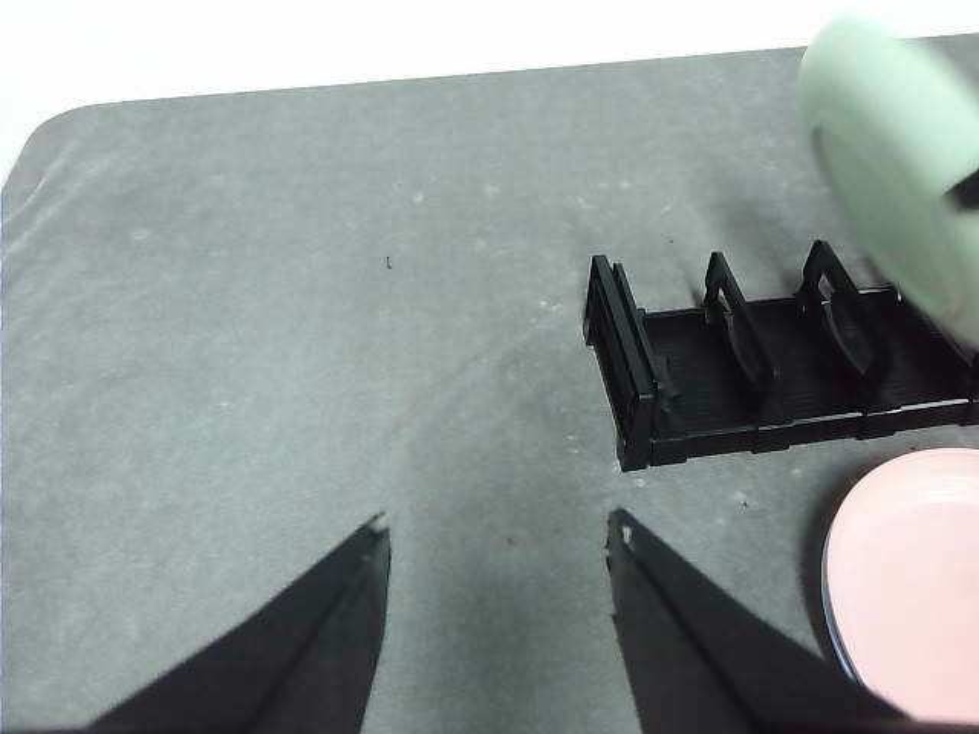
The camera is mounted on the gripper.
### As the frame is displayed, does the pink plate located at [903, 543] sit down or up from the black rack located at [837, 360]?
Down

### would the gripper's fingertips end up short of the pink plate located at [903, 543] after going 10 cm forward? Return a boolean.
True

### if the gripper shifts left, is it moving away from the pink plate located at [903, 543]? Return a boolean.
True

### To line the gripper up with the black rack located at [837, 360] along the image's horizontal axis, should it move left or right?
Right

